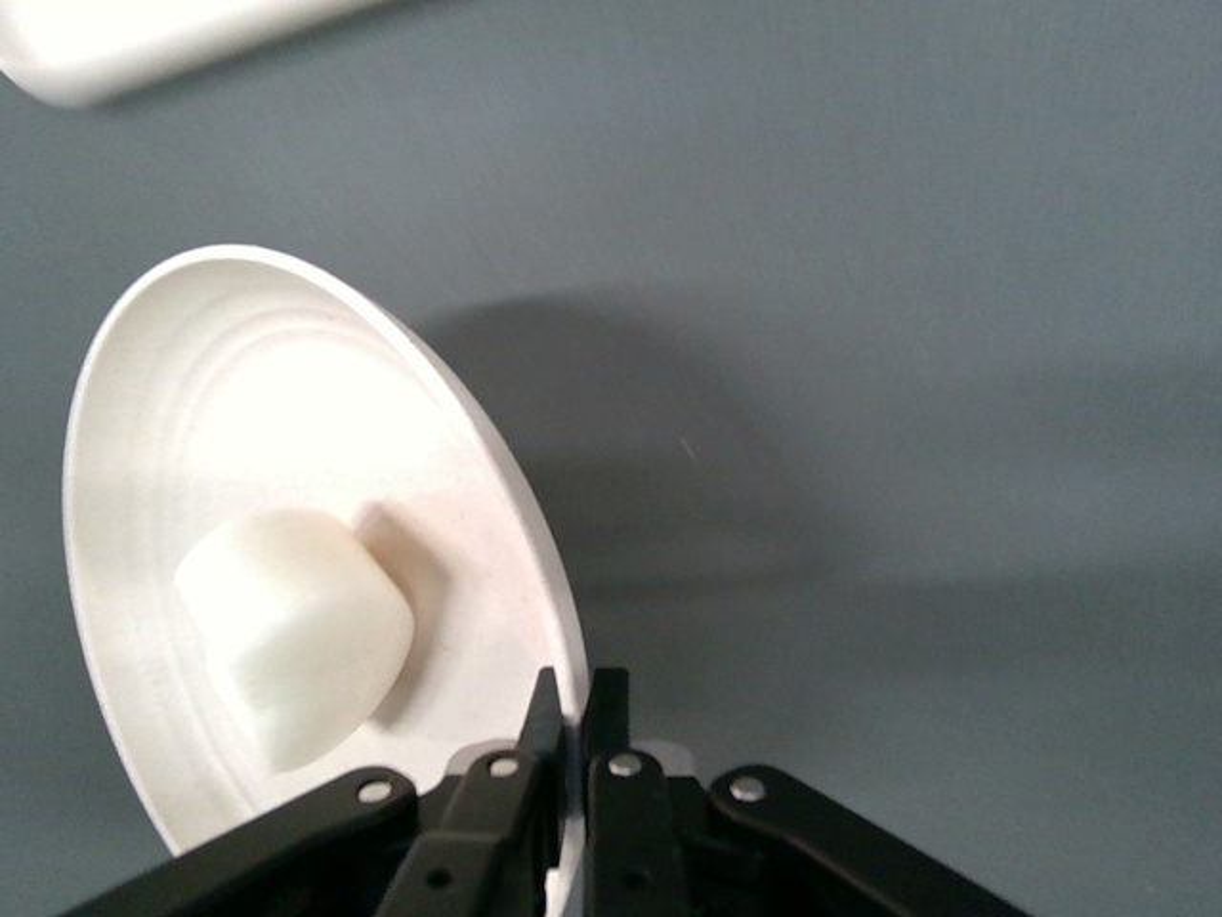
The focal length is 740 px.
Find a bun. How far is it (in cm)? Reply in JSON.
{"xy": [298, 631], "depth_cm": 18.2}
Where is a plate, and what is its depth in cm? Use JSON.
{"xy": [136, 383], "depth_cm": 19.2}
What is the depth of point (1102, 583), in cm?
24.8
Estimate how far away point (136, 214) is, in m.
0.28
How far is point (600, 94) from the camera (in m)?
0.24
